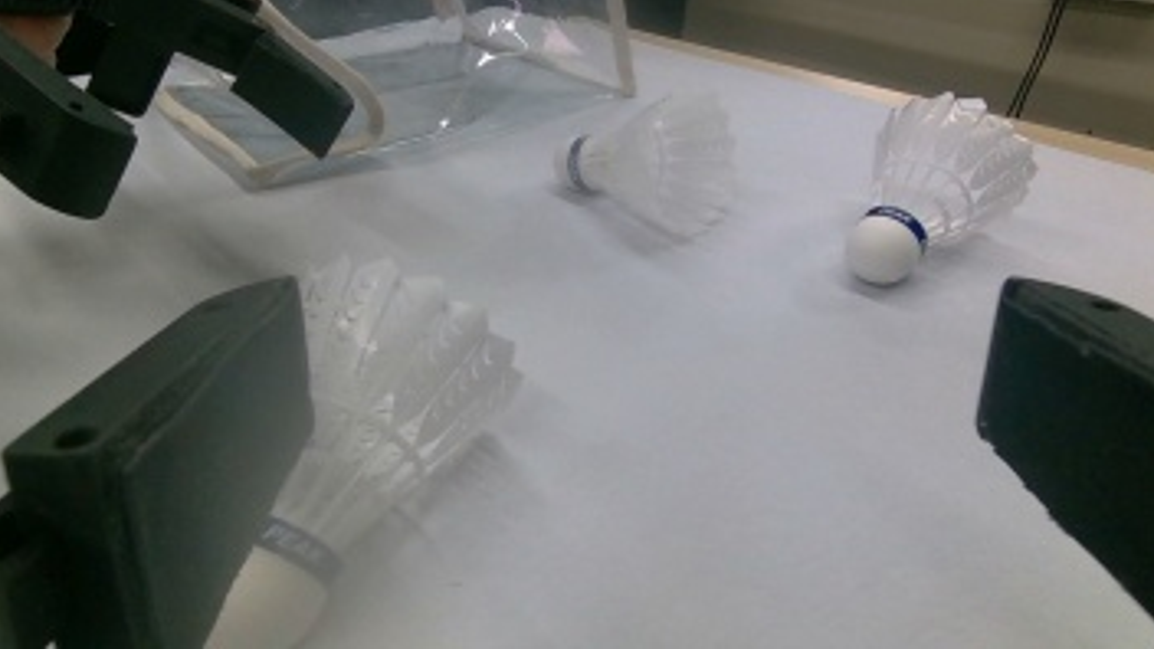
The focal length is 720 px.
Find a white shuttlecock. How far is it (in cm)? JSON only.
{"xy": [955, 158], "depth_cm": 26.8}
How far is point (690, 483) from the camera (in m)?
0.184
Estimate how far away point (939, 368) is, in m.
0.224
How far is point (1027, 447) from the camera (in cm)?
8.6
